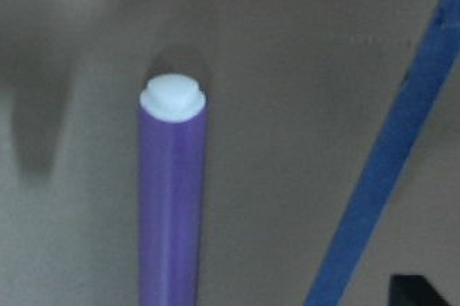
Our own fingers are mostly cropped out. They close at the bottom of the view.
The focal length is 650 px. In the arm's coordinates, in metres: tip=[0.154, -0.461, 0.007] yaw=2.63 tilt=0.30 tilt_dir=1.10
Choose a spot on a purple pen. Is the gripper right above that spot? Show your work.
Purple pen: at (171, 239)
Where the gripper would land: (182, 258)
Offset right in the picture ~ -0.003 m
Offset up in the picture ~ 0.007 m
Picture right, in the arm's axes = (cos(yaw), sin(yaw)) = (cos(2.63), sin(2.63)) = (-0.872, 0.490)
Picture up, in the arm's axes = (-sin(yaw), cos(yaw)) = (-0.490, -0.872)
Move = offset right * picture right + offset up * picture up = -0.003 * (-0.872, 0.490) + 0.007 * (-0.490, -0.872) = (-0.001, -0.008) m
New position = tip + move = (0.154, -0.461) + (-0.001, -0.008) = (0.153, -0.469) m
Length of the move = sqrt((-0.001)**2 + (-0.008)**2) = 0.008 m
Lined up (within 0.02 m)? 0.008 < 0.02, so yes
